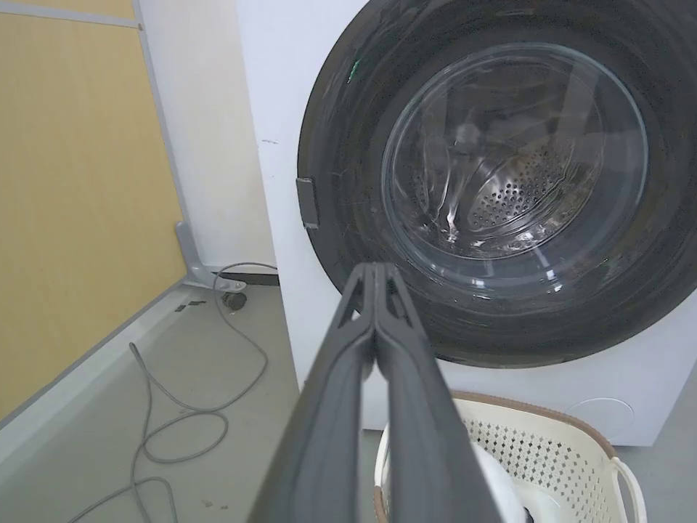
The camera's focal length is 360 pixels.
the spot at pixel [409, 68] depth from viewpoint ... 13.9 in
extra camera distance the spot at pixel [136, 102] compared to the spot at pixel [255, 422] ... 6.7 in
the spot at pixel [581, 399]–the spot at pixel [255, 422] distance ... 23.6 in
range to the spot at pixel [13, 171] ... 26.4 in
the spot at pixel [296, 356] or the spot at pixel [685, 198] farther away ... the spot at pixel [296, 356]
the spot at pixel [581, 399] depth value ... 20.5 in
